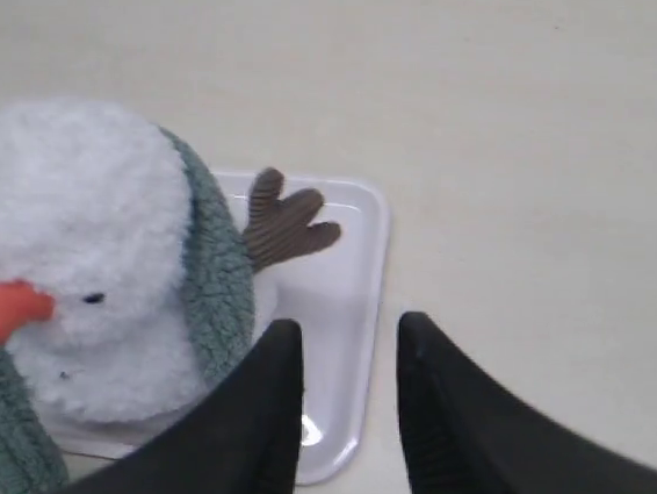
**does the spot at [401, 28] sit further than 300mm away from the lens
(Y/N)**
Y

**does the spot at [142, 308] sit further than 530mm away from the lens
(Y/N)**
N

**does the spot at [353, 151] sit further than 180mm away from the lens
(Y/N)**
Y

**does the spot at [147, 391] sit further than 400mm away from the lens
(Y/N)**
N

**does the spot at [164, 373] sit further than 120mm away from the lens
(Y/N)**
Y

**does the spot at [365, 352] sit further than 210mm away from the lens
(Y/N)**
Y

